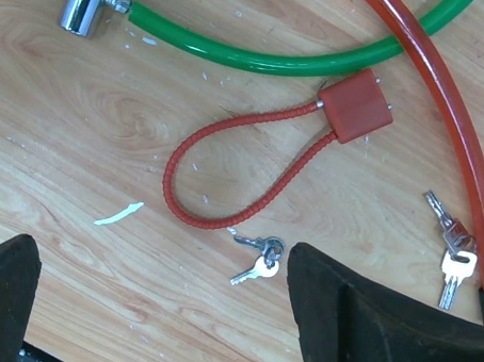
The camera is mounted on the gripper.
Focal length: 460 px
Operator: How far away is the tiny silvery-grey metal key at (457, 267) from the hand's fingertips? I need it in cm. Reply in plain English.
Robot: Distance from the fingertips to the tiny silvery-grey metal key at (457, 267): 23.0 centimeters.
